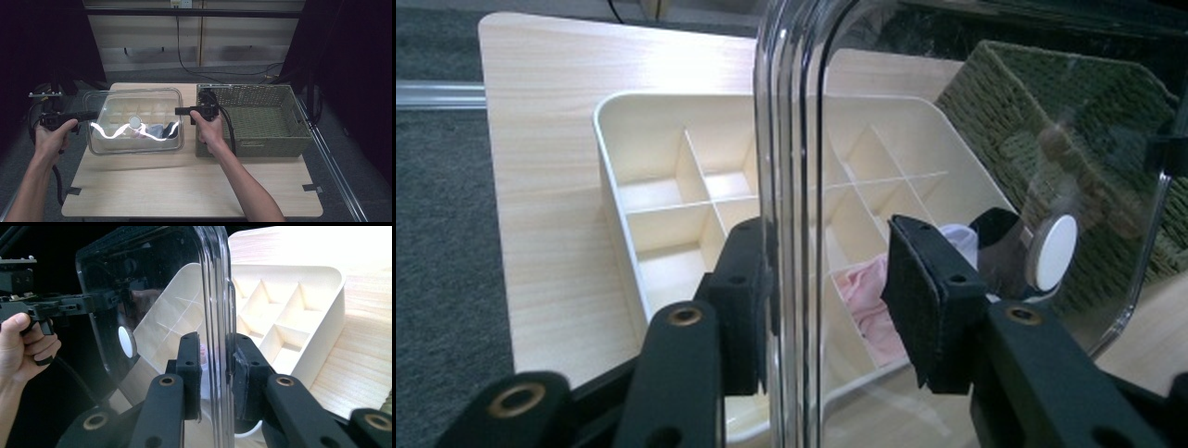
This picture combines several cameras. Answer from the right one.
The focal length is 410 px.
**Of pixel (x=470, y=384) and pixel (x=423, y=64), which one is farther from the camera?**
That's pixel (x=423, y=64).

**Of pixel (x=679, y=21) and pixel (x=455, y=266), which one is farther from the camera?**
That's pixel (x=679, y=21).

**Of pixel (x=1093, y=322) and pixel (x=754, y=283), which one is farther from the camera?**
That's pixel (x=1093, y=322).

